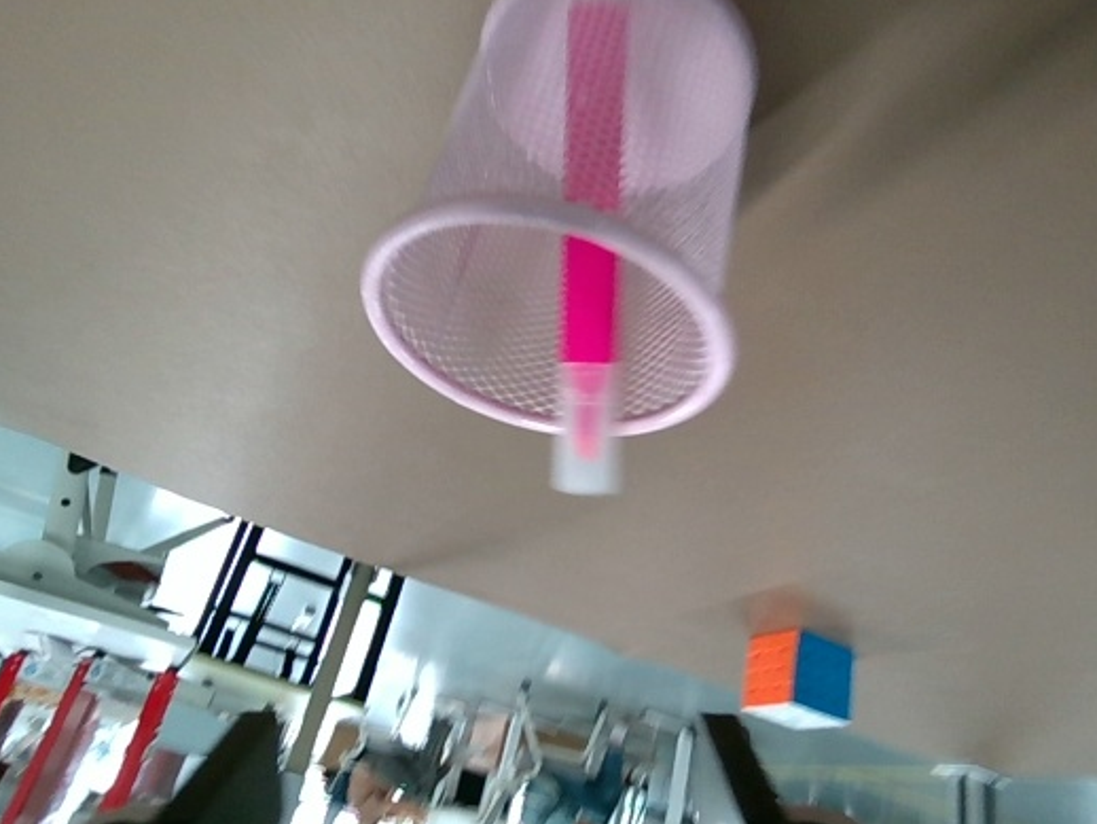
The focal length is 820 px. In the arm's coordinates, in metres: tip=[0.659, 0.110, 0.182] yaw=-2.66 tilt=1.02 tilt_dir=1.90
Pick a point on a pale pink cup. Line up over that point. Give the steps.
Pale pink cup: pixel (496, 187)
Spot straight below the gripper: (652, 96)
Error right in the picture ≈ -0.026 m
Error up in the picture ≈ 0.037 m (measured in the arm's xy plane; from this camera angle, the point appears below the landing spot)
Picture right, in the arm's axes = (cos(yaw), sin(yaw)) = (cos(-2.66), sin(-2.66)) = (-0.886, -0.463)
Picture up, in the arm's axes = (-sin(yaw), cos(yaw)) = (0.463, -0.886)
Move = error right * picture right + error up * picture up = -0.026 * (-0.886, -0.463) + 0.037 * (0.463, -0.886) = (0.040, -0.021) m
New position = tip + move = (0.659, 0.110) + (0.040, -0.021) = (0.699, 0.089) m
Distance to move = sqrt(0.040^2 + (-0.021)^2) = 0.045 m
Lined up before the move (within 0.02 m)? 0.045 >= 0.02, so no
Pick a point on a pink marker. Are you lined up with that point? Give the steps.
Pink marker: pixel (587, 297)
Spot straight below the gripper: (652, 96)
Error right in the picture ≈ -0.005 m
Error up in the picture ≈ -0.012 m
Picture right, in the arm's axes = (cos(yaw), sin(yaw)) = (cos(-2.66), sin(-2.66)) = (-0.886, -0.463)
Picture up, in the arm's axes = (-sin(yaw), cos(yaw)) = (0.463, -0.886)
Move = error right * picture right + error up * picture up = -0.005 * (-0.886, -0.463) + (-0.012) * (0.463, -0.886) = (-0.001, 0.013) m
New position = tip + move = (0.659, 0.110) + (-0.001, 0.013) = (0.658, 0.123) m
Distance to move = sqrt((-0.001)^2 + 0.013^2) = 0.013 m
Lined up (within 0.02 m)? 0.013 < 0.02, so yes
